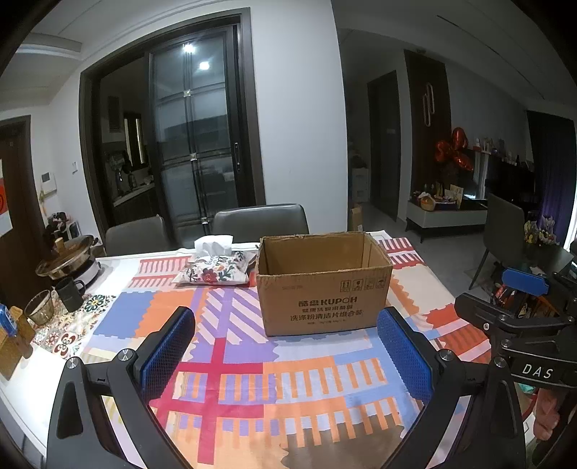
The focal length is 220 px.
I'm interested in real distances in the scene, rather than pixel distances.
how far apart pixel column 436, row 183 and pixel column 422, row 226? Approximately 0.64 meters.
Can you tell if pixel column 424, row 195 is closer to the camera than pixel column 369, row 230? Yep.
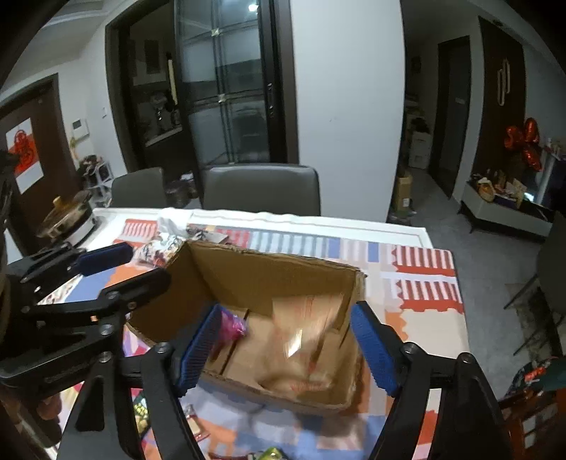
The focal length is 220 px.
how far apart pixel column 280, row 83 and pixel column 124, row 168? Approximately 1.56 meters.
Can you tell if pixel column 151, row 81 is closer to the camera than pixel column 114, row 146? Nope.
